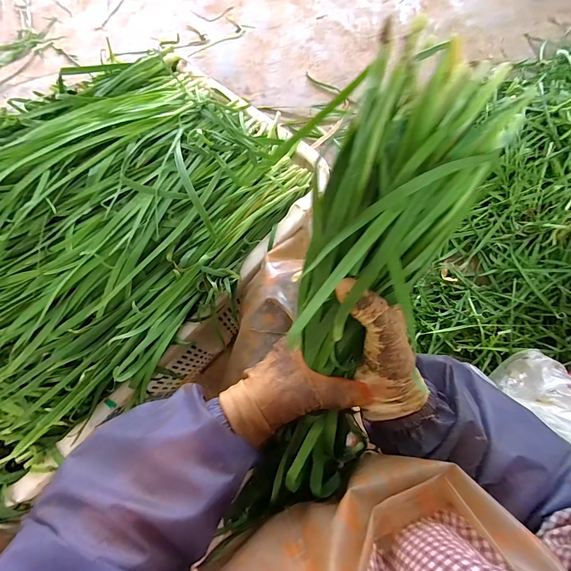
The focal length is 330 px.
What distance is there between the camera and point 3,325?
0.383m

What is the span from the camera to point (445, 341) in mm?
783

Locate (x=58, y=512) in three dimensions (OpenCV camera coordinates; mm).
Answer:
(-168, 169, 248)

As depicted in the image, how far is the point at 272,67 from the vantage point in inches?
44.14

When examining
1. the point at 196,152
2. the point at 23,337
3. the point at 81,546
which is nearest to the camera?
the point at 81,546

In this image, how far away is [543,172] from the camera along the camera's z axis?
2.713ft

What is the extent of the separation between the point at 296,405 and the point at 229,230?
0.939 ft

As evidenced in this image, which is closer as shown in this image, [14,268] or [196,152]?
[14,268]

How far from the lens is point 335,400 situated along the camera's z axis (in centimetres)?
28.4

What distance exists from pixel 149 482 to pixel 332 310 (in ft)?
0.625

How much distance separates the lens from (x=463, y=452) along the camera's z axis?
0.897ft

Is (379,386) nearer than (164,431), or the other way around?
(164,431)

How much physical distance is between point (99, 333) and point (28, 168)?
9.15 inches

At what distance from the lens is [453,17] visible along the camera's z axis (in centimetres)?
115.3

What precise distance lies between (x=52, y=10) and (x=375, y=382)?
1.764m

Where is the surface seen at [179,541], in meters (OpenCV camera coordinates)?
(-0.075, 0.182, 0.237)

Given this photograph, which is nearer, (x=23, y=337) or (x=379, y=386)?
(x=379, y=386)

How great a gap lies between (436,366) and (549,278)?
2.279 feet

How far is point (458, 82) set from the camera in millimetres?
232

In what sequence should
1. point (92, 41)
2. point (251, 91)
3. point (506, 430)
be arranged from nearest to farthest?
1. point (506, 430)
2. point (251, 91)
3. point (92, 41)

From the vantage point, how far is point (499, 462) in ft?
0.925

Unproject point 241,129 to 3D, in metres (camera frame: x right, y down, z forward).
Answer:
(-0.069, -0.246, 0.528)

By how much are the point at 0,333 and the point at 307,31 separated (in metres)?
1.282
